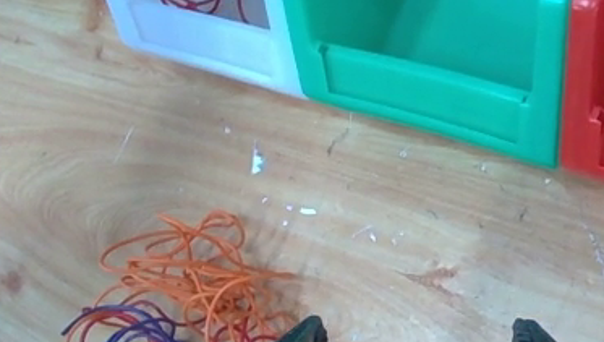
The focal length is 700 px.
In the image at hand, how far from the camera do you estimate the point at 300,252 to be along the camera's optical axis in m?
0.335

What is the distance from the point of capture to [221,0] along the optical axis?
15.79 inches

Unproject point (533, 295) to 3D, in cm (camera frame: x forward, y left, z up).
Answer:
(26.7, -9.3, -5.0)

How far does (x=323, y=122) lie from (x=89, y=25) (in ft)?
0.615

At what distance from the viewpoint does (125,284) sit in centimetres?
38.6

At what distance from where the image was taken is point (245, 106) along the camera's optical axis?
380mm

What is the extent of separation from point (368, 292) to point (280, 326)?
4.7cm

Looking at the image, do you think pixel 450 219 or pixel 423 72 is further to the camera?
pixel 450 219

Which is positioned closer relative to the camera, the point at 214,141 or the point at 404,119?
the point at 404,119

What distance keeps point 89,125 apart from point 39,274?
0.294 feet

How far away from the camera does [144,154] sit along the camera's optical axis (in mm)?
409

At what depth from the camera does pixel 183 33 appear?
35.8cm

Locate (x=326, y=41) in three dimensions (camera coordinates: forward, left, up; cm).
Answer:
(30.5, -1.2, 5.4)

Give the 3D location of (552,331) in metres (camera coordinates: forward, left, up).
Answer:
(0.259, -0.099, -0.063)

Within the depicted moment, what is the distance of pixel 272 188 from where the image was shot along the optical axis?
0.355m

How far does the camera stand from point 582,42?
21.5 centimetres

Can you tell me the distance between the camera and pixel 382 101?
293 mm

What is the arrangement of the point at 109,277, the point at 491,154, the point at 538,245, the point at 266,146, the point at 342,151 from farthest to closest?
the point at 109,277 → the point at 266,146 → the point at 342,151 → the point at 491,154 → the point at 538,245

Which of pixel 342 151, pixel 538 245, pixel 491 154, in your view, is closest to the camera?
pixel 538 245

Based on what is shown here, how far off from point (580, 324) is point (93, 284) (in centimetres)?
26.4

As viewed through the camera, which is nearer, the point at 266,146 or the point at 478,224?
the point at 478,224

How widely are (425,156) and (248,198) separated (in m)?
0.096

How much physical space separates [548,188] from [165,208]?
0.205 meters
